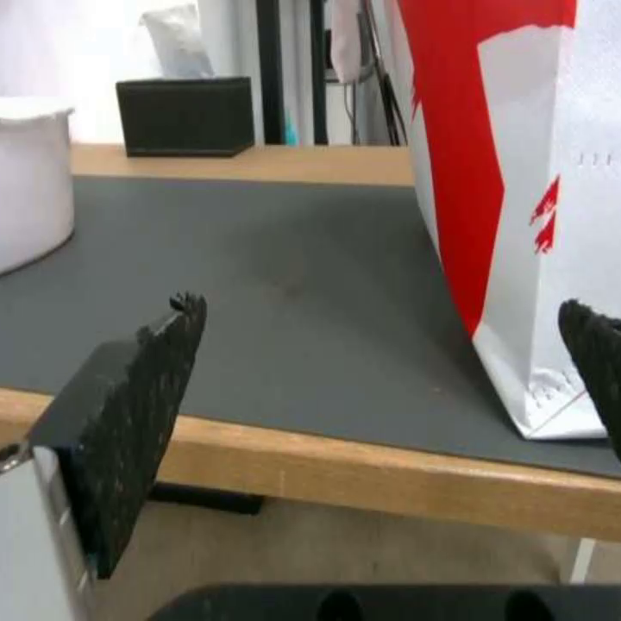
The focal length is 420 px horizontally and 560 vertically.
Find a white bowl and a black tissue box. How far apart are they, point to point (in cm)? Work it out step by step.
White bowl: pixel (0, 152), depth: about 30.9 cm
Black tissue box: pixel (170, 117), depth: about 71.5 cm
Offset in the image plane: about 16.5 cm
Depth offset = 71.5 - 30.9 = 40.6 cm
Distance = sqrt(offset in the image plane^2 + depth offset^2) = sqrt(16.5^2 + 40.6^2) = 43.8 cm
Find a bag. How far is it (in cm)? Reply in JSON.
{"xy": [584, 132], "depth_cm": 16.5}
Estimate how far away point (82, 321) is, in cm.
30.0
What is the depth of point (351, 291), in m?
0.328
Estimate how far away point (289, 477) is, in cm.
21.7
